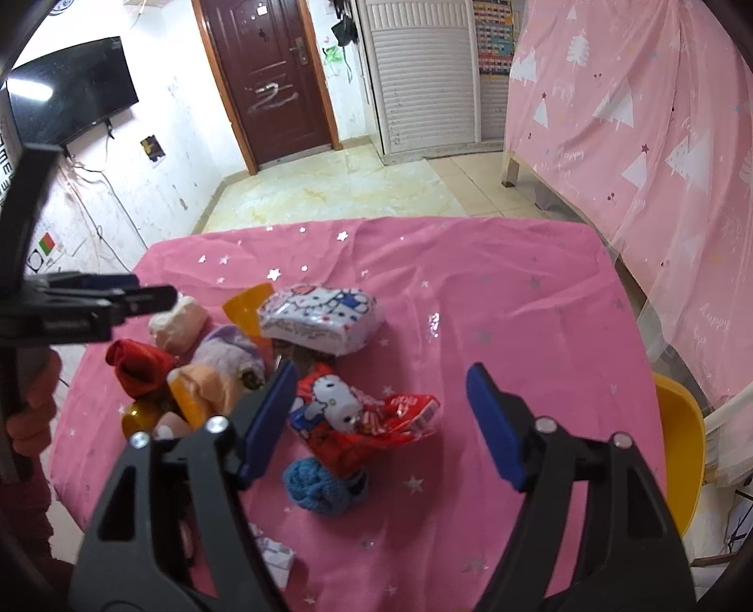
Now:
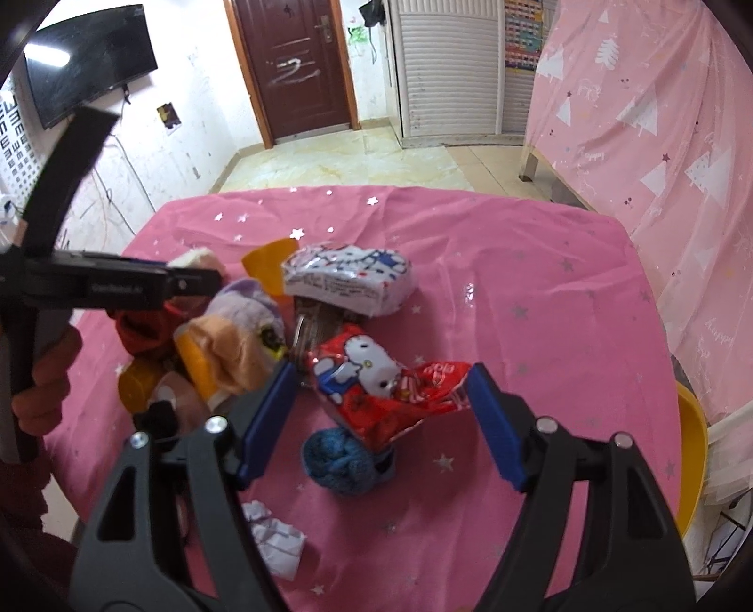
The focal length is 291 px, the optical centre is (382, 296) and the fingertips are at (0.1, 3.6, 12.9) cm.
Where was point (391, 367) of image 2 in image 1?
[354, 404]
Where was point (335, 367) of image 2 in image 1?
[304, 406]
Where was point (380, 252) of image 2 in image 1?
[344, 293]
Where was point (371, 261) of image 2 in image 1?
[334, 305]
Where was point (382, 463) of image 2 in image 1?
[355, 487]
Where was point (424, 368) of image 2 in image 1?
[391, 399]
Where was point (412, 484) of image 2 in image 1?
[385, 504]
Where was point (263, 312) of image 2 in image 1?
[242, 356]
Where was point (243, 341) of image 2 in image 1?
[225, 385]
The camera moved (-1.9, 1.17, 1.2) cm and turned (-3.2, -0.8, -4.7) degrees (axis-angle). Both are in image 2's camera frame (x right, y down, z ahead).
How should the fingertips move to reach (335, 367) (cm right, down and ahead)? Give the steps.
Match in image 1: (304, 406)
Lens distortion: too large to triangulate
Depth ~ 11.5 cm
Right of the camera = (x - centre x) * depth / focal length = (335 - 382) * 11.5 / 291 = -1.9 cm
Down from the camera = (y - centre y) * depth / focal length = (367 - 296) * 11.5 / 291 = 2.8 cm
Offset = (right, down, depth) - fingertips = (-1.9, 2.8, 11.5) - (0.1, 3.6, 12.9) = (-2.0, -0.8, -1.4) cm
Would closing now pinch that exact spot? maybe
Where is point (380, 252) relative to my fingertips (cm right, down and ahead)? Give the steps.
Match in image 1: (344, 293)
Lens distortion: small
With the camera's turn undone = (344, 293) rotated by (3.2, 0.8, 4.7) degrees = (349, 274)
Parallax in x = 349 - 380 = -31 px
Pixels from centre = 349 - 382 = -33 px
Depth = (focal length * move right - pixels from centre * move ahead) / parallax = (291 * (-1.9) - (-33) * 1.2) / (-31) = (-552.9 - (-39.6)) / (-31) = -513.3 / (-31) = 16.6 cm
Right of the camera = (x - centre x) * depth / focal length = (380 - 382) * 16.6 / 291 = -0.1 cm
Down from the camera = (y - centre y) * depth / focal length = (252 - 296) * 16.6 / 291 = -2.5 cm
Offset = (right, down, depth) - fingertips = (-0.1, -2.5, 16.6) - (0.1, 3.6, 12.9) = (-0.2, -6.1, 3.7) cm
Would closing now pinch that exact spot? no
